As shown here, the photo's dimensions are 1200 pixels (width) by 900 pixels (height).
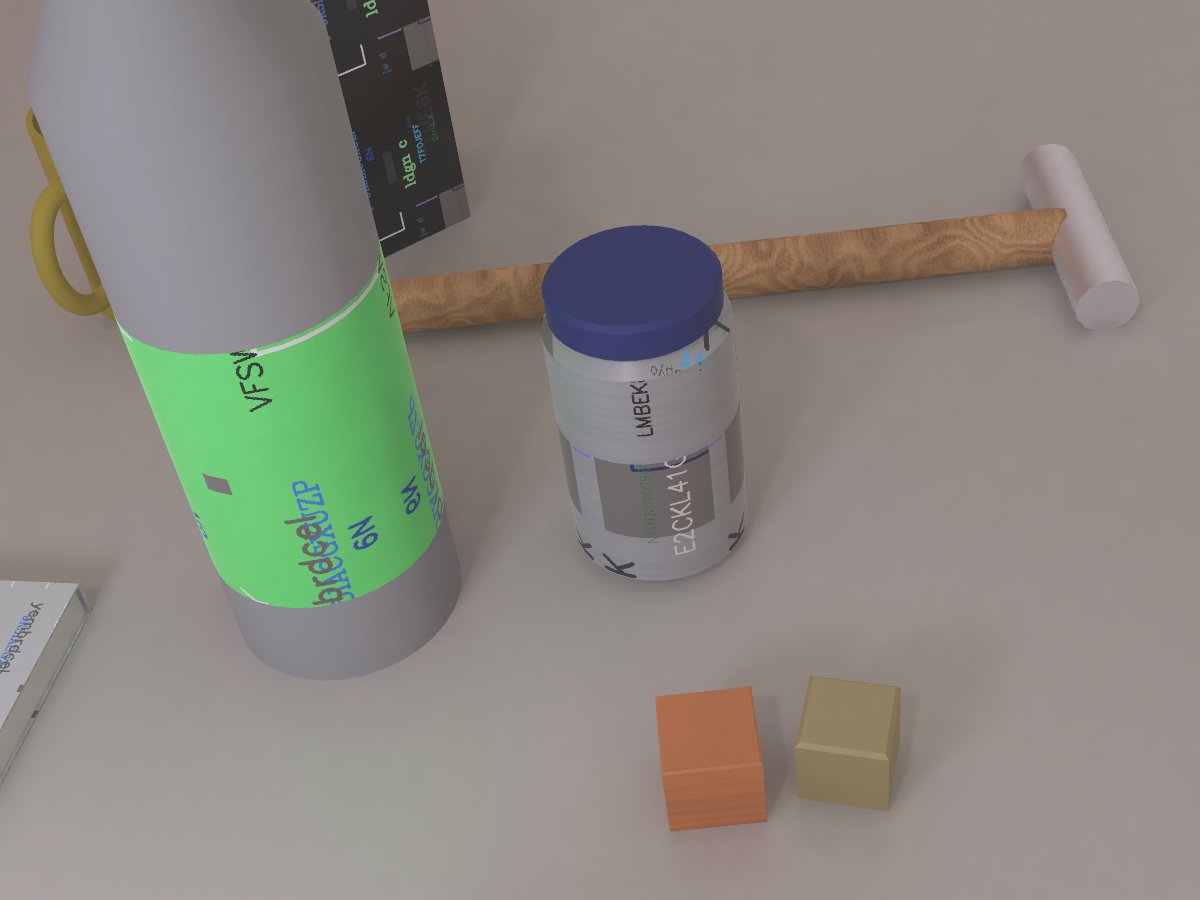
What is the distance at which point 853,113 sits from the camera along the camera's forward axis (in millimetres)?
839

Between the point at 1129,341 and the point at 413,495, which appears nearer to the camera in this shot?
the point at 413,495

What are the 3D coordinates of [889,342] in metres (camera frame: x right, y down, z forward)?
(0.127, -0.047, 0.695)

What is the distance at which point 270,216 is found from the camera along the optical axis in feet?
1.504

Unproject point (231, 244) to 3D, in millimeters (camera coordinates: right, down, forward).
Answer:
(-107, -59, 458)

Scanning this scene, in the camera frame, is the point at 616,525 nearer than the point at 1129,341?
Yes

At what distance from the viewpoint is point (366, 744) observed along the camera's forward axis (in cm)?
56.2

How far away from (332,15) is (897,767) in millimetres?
409

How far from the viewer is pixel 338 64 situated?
71.7cm

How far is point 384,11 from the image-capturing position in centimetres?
71.7

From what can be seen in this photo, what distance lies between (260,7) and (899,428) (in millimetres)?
325

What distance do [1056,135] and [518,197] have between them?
27.5 cm

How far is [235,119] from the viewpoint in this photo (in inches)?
17.18

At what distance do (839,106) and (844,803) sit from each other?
1.464 ft

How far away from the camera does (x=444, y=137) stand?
0.772 metres

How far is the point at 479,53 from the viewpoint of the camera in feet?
3.072

